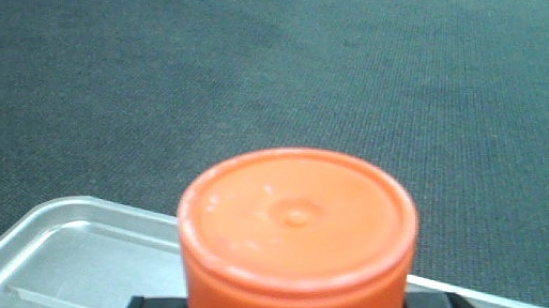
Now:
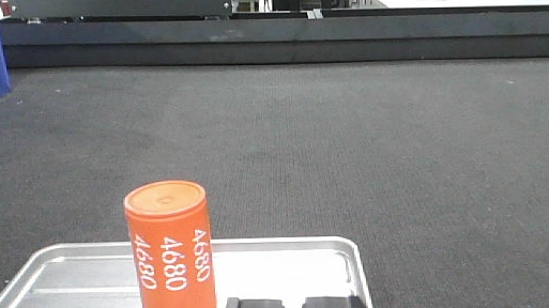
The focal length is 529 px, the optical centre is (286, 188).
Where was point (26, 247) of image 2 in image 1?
[38, 181]
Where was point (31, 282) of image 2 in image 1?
[12, 269]
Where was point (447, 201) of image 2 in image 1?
out of view
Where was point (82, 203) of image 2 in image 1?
[153, 118]
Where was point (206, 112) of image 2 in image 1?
[358, 9]
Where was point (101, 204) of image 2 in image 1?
[180, 127]
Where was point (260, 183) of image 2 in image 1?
[443, 147]
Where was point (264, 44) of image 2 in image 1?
out of view
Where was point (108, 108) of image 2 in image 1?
out of view
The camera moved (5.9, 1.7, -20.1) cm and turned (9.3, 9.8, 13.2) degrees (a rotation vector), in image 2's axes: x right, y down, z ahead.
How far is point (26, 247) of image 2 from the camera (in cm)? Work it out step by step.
Match in image 1: (38, 181)
Lens distortion: small
With the camera's turn undone = (38, 181) rotated by (-9.3, -9.8, -13.2) degrees = (-73, 347)
Shift in y = 347 - 247 = 100 px
Pixels from centre = 347 - 188 = 159 px
Depth = (focal length * move down - pixels from centre * move ahead) / shift = (529 * 1.7 - 159 * (-20.1)) / 100 = (899.3 - (-3195.9)) / 100 = 4095.2 / 100 = 41.0 cm
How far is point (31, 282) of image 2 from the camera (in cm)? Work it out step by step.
Match in image 1: (12, 269)
Lens distortion: small
With the camera's turn undone = (12, 269) rotated by (-9.3, -9.8, -13.2) degrees = (-91, 458)
Shift in y = 458 - 282 = 176 px
Pixels from centre = 458 - 188 = 270 px
Depth = (focal length * move down - pixels from centre * move ahead) / shift = (529 * 1.7 - 270 * (-20.1)) / 176 = (899.3 - (-5427)) / 176 = 6326.3 / 176 = 35.9 cm
